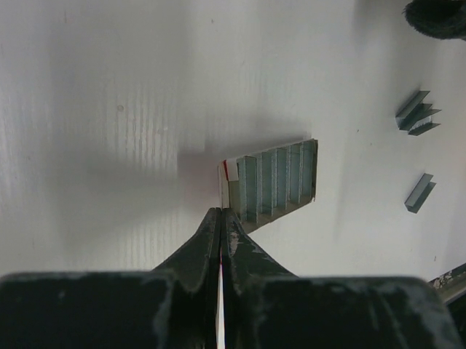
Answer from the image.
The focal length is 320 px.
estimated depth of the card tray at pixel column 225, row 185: 0.15 m
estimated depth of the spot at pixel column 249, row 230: 0.16 m
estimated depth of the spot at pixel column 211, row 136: 0.16 m
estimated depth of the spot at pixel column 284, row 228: 0.21 m
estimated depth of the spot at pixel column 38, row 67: 0.11 m
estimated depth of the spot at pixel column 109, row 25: 0.12 m
